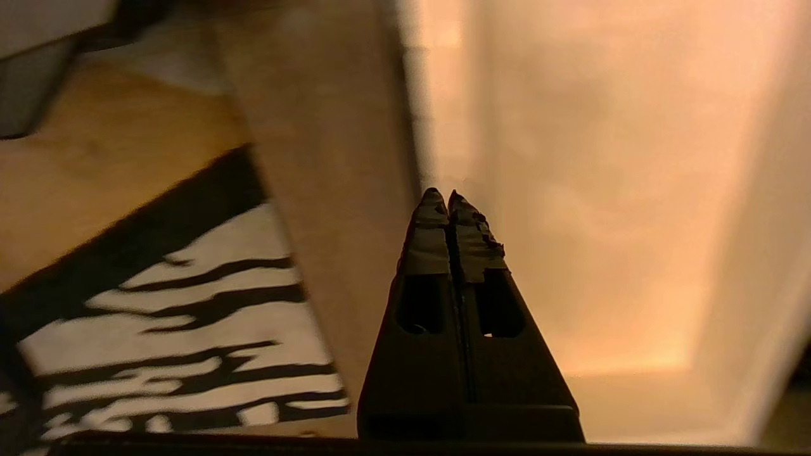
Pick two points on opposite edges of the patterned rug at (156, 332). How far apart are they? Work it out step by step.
Actual size ≈ 47.2 cm
Opposite edges: (37, 378), (300, 277)
Apparent size = sqrt((300 - 37)^2 + (378 - 277)^2) = 282 px
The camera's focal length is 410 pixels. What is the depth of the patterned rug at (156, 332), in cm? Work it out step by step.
Distance = focal length * actual size / apparent size = 410 * 47.2 / 282 = 68.6 cm
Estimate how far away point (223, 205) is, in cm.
58.4
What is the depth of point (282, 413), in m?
0.798
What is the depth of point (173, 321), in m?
0.667
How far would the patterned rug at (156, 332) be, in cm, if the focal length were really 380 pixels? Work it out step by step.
Distance = focal length * actual size / apparent size = 380 * 47.2 / 282 = 63.6 cm
